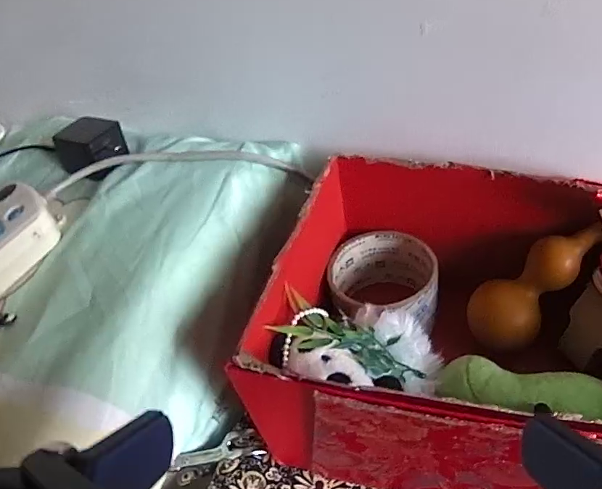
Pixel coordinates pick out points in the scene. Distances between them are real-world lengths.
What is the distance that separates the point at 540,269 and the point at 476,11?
19.1 cm

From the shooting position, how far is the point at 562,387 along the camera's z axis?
0.30m

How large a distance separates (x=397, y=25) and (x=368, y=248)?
185mm

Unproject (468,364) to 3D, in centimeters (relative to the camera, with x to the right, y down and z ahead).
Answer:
(10.9, 7.8, 33.5)

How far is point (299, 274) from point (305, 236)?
0.03 metres

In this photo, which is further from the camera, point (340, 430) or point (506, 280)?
point (506, 280)

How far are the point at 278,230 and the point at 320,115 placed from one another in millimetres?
96

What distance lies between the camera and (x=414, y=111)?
38.3 centimetres

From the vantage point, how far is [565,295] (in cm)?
39.0

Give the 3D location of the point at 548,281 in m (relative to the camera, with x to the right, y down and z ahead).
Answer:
(0.182, 0.026, 0.371)

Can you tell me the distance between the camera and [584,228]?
36.2cm

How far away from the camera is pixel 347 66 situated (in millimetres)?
381

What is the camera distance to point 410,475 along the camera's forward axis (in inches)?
12.41

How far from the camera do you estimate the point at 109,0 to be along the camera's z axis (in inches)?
16.46

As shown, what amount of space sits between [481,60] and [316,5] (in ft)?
0.39

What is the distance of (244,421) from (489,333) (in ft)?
0.67

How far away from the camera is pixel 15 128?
565 millimetres

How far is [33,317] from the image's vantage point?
346 millimetres

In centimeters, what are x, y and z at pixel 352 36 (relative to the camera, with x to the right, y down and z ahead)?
(3.4, -14.7, 36.3)
